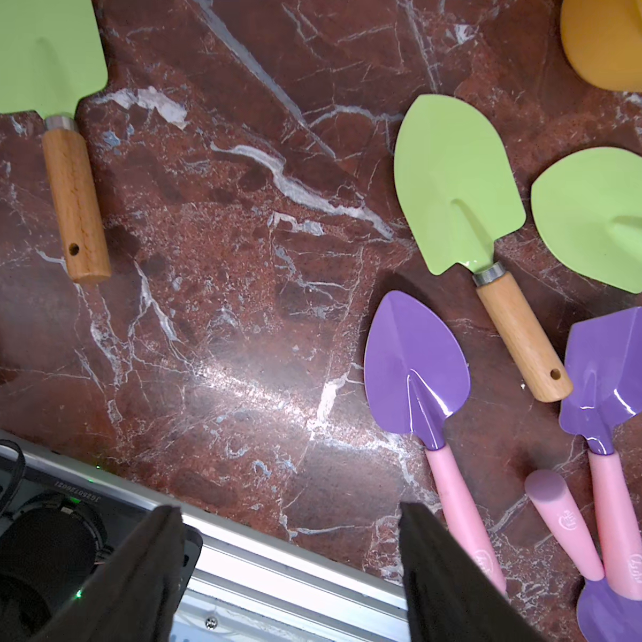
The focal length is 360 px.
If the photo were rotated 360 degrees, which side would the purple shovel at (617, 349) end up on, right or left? Right
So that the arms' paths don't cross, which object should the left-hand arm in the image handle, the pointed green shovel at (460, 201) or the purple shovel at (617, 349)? The pointed green shovel
